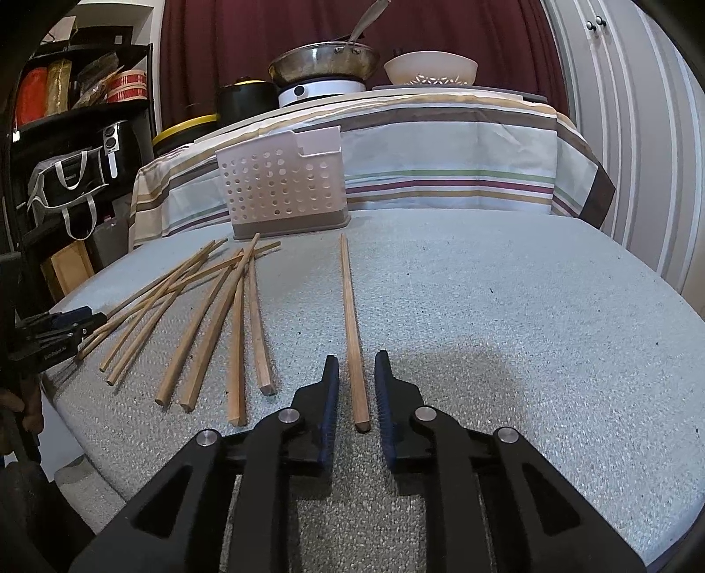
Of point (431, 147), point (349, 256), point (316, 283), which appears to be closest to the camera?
point (316, 283)

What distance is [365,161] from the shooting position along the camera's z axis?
47.7cm

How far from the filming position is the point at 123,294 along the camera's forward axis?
0.871 ft

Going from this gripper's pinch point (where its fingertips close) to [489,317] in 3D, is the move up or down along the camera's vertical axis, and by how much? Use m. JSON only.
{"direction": "up", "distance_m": 0.024}

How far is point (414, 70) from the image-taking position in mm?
422

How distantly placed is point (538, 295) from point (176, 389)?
24.6 cm

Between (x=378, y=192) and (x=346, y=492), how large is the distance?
511 millimetres

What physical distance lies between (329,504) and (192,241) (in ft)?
1.603

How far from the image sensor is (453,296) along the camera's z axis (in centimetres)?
17.7

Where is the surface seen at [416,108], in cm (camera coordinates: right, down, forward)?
(11.5, -34.9, 40.0)

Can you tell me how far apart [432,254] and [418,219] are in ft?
0.414

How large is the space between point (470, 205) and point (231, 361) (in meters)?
0.489

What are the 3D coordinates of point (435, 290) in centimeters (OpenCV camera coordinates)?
(5.8, -0.5, 18.6)

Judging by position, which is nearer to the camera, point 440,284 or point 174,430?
point 174,430

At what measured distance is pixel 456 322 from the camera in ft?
0.499

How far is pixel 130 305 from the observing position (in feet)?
0.767

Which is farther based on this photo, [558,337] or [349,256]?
[349,256]

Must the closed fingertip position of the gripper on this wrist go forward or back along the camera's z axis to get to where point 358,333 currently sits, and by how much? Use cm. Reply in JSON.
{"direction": "forward", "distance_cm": 2.5}

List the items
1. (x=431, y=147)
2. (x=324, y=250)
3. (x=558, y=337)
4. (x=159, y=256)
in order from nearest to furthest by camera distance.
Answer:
(x=558, y=337)
(x=324, y=250)
(x=159, y=256)
(x=431, y=147)

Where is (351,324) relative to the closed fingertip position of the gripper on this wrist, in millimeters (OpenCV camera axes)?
(-3, -20, 30)

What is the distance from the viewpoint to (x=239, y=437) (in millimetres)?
71

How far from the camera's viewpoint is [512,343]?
12.9cm

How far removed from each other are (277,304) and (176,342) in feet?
0.275

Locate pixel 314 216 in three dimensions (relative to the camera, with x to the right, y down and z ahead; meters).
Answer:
(-0.055, -0.110, 0.356)

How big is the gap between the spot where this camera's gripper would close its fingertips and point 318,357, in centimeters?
2.5

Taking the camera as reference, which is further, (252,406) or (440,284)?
(440,284)

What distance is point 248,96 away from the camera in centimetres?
60.2
